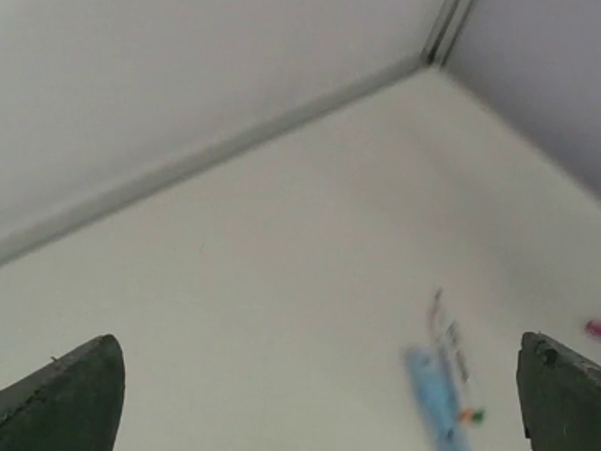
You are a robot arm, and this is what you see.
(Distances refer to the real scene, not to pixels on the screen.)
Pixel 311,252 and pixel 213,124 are 161mm apart.
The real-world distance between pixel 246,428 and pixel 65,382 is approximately 413mm.
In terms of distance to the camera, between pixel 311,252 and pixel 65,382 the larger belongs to pixel 311,252.
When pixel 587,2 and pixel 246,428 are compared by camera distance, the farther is pixel 587,2.
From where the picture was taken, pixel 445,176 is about 746mm away.
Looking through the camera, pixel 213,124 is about 667mm away.
